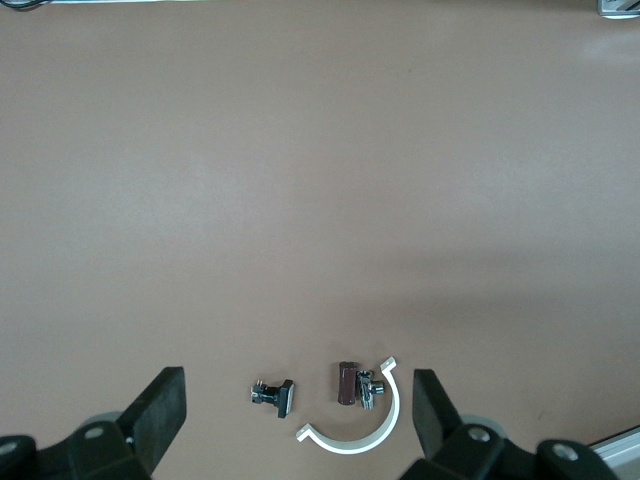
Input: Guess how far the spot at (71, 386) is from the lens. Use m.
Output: About 0.622 m.
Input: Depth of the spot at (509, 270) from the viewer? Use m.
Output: Estimated at 0.627 m.
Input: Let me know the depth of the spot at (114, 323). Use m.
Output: Around 0.619 m.
